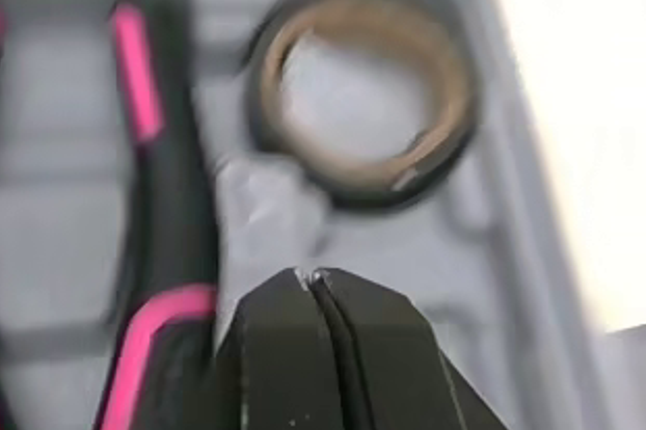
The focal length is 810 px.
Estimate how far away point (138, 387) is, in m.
0.123
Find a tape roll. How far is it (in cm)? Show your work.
Pixel: (385, 25)
Endpoints: (267, 20), (453, 160)
Size in the image = √((453 − 267)² + (160 − 20)²) = 233 px
Physical size ≈ 4.4 cm
Distance from the camera = focal length × physical size / size in the image = 810 × 4.4 / 233 = 15.3 cm
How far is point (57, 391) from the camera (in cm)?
13.7
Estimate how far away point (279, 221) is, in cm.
14.0
